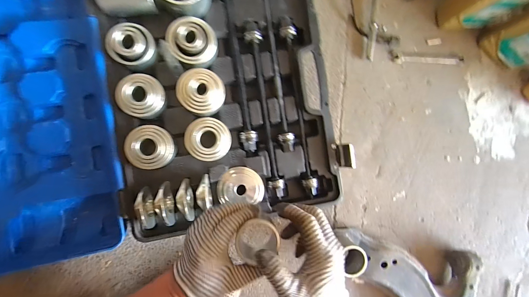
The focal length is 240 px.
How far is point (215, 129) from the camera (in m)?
0.411
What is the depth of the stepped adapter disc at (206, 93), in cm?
42.6
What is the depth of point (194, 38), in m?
0.401
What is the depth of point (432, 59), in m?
0.552
